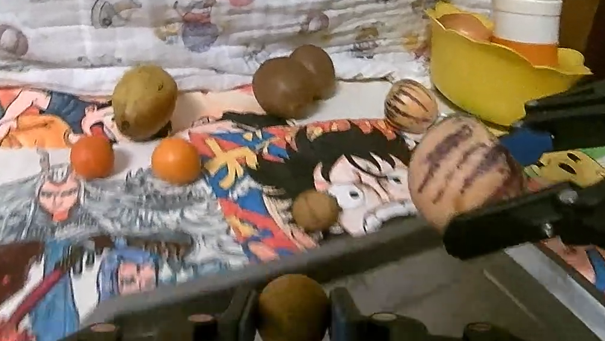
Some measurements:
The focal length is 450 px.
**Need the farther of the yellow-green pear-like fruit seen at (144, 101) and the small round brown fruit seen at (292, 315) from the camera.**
The yellow-green pear-like fruit is deeper.

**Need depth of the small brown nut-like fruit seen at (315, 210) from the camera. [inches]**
11.3 in.

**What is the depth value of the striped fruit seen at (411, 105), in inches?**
16.2 in or so.

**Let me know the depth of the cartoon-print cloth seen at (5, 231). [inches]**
About 9.5 in.

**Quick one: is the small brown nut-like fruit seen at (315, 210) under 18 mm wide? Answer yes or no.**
No

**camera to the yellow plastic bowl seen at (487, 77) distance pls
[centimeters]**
Maybe 43.3 cm.

